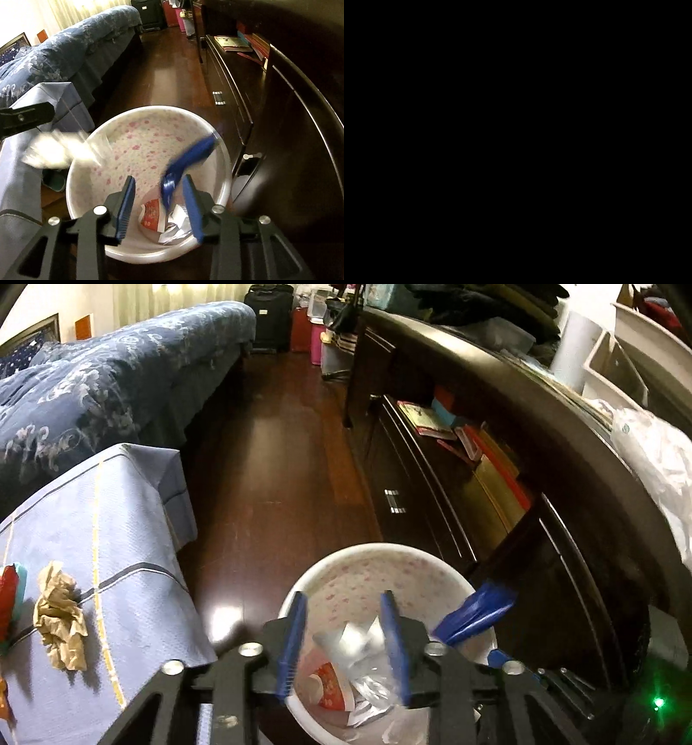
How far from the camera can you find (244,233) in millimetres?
63

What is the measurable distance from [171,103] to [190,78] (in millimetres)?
301

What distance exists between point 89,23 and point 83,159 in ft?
2.94

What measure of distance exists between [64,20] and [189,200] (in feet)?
12.27

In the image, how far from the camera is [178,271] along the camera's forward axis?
35.6 cm

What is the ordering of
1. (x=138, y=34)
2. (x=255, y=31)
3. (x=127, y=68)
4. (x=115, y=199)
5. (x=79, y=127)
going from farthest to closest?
(x=138, y=34)
(x=127, y=68)
(x=79, y=127)
(x=255, y=31)
(x=115, y=199)

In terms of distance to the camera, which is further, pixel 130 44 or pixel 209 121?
pixel 130 44

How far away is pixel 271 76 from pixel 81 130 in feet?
1.81

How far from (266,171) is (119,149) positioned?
0.26 meters

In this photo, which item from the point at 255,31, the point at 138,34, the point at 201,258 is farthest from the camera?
the point at 138,34

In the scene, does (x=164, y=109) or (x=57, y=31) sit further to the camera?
(x=57, y=31)

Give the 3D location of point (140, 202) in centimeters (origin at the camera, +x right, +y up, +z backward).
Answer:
(-7.6, -15.5, -37.0)

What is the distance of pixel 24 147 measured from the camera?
150mm

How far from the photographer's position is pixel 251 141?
295 millimetres

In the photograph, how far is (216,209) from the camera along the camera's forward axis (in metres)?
0.08

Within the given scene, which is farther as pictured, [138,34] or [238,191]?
[138,34]

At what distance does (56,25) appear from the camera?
1982 mm

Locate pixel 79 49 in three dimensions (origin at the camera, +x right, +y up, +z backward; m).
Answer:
(-0.454, 0.458, -0.603)

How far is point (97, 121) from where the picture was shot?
0.96 m

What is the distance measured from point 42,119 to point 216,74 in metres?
0.61

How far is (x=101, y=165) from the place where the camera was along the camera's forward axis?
0.26m

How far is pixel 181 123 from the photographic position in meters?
0.25

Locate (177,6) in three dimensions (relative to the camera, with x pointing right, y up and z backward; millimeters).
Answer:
(86, 1381, -1224)
